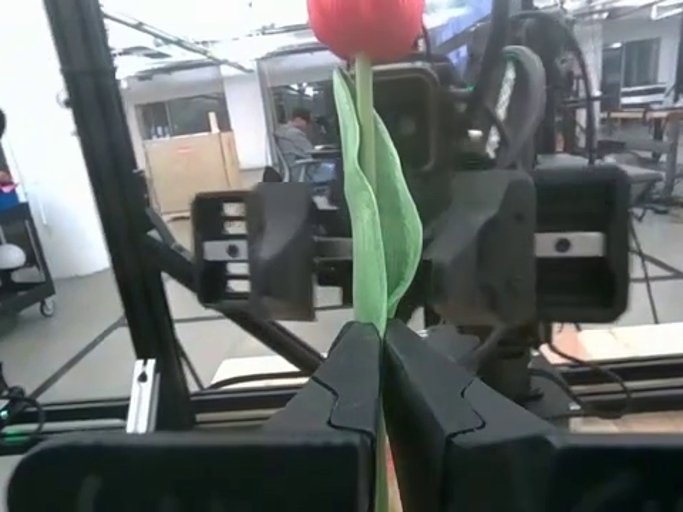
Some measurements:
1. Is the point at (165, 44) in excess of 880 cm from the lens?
no
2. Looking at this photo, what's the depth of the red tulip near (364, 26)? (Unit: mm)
118 mm
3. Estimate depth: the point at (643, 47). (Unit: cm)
398.4 cm
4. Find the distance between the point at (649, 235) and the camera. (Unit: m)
3.335 m
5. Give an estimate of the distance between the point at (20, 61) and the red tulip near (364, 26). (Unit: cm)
413.3 cm
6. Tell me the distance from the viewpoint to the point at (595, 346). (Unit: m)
0.575 m
